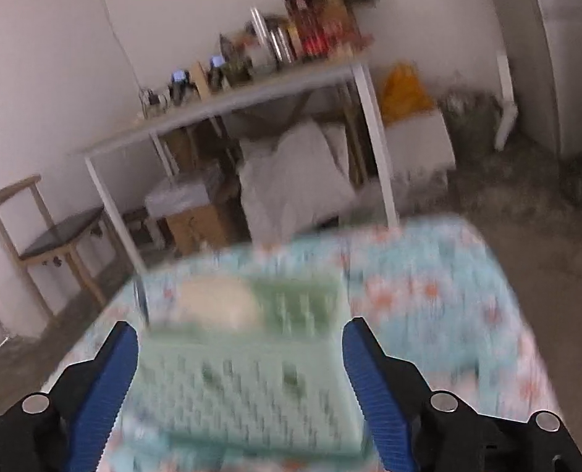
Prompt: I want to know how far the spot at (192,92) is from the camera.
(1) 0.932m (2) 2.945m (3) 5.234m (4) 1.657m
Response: 4

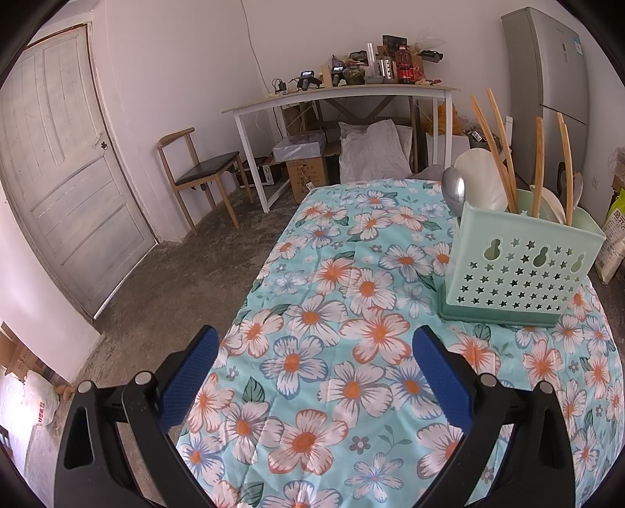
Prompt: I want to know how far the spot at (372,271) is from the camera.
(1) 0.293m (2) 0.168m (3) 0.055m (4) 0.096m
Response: 1

